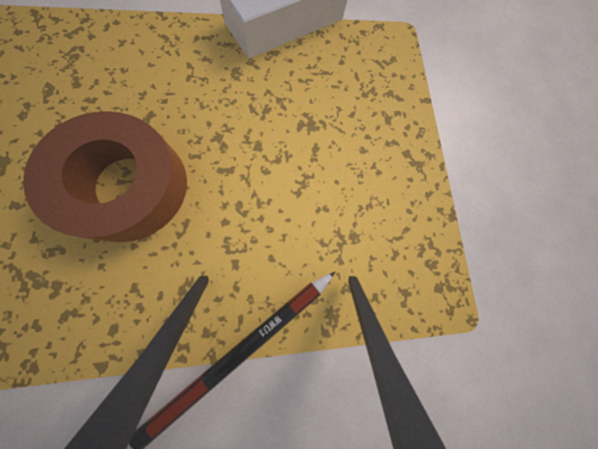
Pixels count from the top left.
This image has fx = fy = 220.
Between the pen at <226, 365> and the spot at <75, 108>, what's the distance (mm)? They're about 164 mm apart.
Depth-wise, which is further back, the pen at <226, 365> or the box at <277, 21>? I'd go with the box.
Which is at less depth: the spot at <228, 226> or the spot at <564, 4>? The nearer one is the spot at <228, 226>.
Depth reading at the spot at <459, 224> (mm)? Looks like 134 mm.
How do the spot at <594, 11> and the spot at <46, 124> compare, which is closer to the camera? The spot at <46, 124> is the nearer one.
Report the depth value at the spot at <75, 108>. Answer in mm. Roughly 126 mm from the viewpoint.
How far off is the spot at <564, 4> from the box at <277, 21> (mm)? 251 mm
